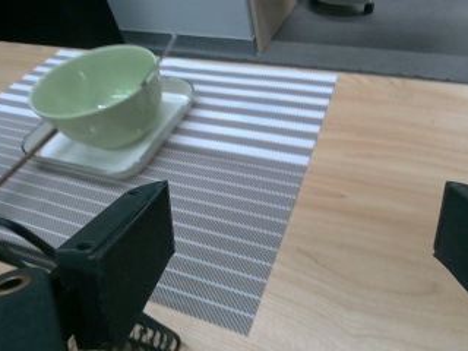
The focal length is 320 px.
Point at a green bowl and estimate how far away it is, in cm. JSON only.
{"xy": [97, 97], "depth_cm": 35.5}
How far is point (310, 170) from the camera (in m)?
0.288
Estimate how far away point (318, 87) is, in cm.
36.8
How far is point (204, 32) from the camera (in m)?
1.623
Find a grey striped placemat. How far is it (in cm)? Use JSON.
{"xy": [231, 158], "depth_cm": 30.7}
